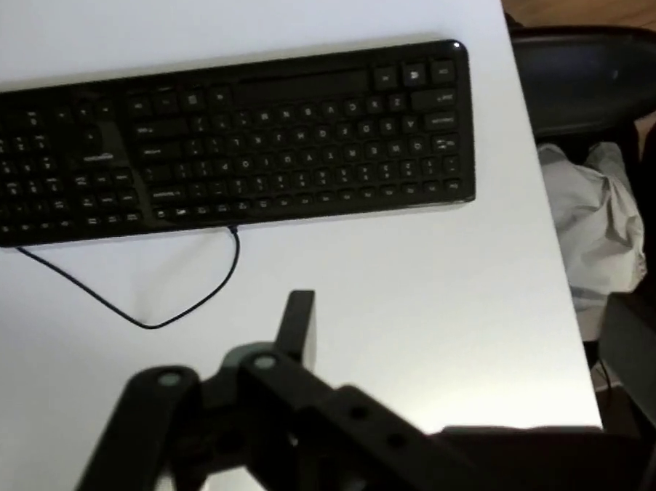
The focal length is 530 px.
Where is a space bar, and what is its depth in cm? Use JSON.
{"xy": [346, 83], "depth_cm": 44.6}
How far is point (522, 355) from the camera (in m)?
0.561
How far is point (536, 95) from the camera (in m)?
0.507
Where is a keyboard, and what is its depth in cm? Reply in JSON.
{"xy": [324, 135], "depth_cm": 46.0}
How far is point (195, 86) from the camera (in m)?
0.455
